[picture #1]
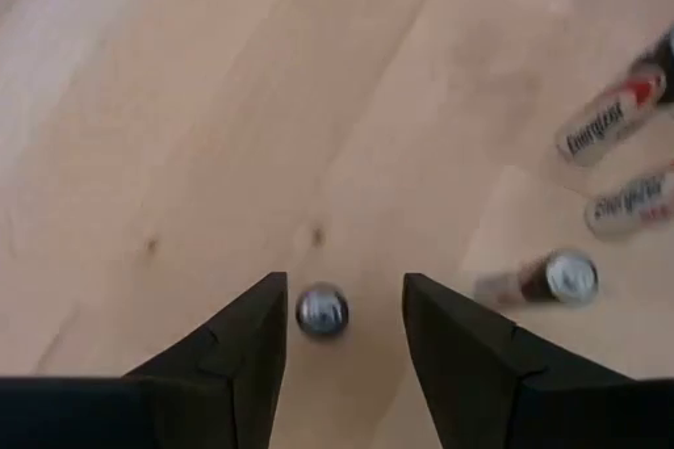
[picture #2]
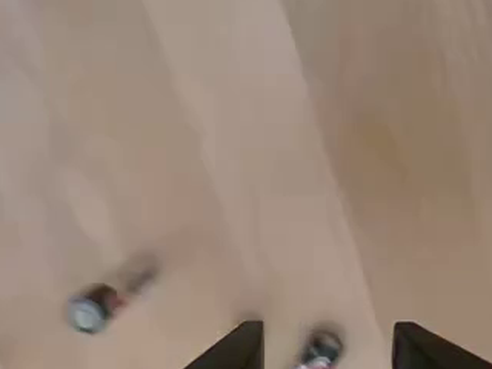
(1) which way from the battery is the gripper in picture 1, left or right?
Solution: left
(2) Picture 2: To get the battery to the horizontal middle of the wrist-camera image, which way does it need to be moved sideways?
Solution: left
